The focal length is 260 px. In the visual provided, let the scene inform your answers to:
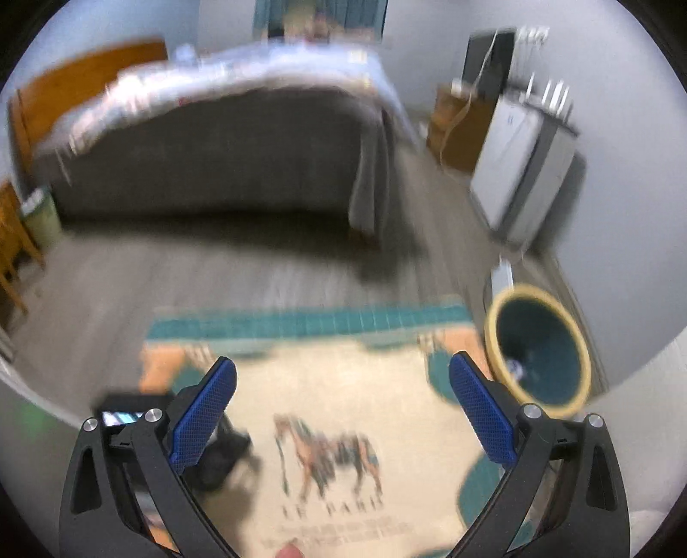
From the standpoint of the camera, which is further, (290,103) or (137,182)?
(137,182)

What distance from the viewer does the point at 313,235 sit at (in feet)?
2.838

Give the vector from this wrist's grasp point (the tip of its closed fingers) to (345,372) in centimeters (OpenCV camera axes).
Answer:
(0.2, 8.1, 20.3)

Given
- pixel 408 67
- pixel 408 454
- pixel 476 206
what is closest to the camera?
pixel 408 454

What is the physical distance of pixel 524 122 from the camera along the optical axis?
0.668 m

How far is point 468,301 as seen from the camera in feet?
2.449

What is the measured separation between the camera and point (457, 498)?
0.724 ft

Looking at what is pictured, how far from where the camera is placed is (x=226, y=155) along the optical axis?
2.064ft

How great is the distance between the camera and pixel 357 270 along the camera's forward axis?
78.1cm

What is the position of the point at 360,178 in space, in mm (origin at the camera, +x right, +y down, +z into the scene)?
(40, -253, 602)

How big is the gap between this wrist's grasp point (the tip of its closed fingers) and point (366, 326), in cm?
24.5

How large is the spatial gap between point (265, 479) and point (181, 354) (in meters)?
0.201

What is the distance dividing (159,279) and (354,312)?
2.156ft

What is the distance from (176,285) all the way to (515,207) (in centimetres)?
123.6

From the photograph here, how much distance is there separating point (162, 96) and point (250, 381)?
85.7 centimetres

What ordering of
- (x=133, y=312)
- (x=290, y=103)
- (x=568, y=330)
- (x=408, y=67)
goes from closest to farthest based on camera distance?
(x=568, y=330) < (x=290, y=103) < (x=133, y=312) < (x=408, y=67)

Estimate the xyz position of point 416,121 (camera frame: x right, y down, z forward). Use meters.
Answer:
(0.710, -1.593, 2.180)

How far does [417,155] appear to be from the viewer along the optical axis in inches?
59.48

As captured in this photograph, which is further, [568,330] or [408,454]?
[568,330]

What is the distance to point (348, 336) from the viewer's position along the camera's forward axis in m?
0.361

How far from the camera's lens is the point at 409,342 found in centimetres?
36.3

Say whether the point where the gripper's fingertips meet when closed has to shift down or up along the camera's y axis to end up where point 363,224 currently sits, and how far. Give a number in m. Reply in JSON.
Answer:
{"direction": "up", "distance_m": 0.188}

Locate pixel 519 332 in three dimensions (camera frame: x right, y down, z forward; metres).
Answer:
(0.385, 0.108, 0.482)

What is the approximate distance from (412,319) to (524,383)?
15.34 inches

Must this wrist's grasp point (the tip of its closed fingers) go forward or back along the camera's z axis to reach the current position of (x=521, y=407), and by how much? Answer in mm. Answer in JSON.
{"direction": "back", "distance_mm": 65}

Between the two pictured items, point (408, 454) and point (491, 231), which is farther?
point (491, 231)

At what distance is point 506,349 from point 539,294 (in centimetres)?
16.8
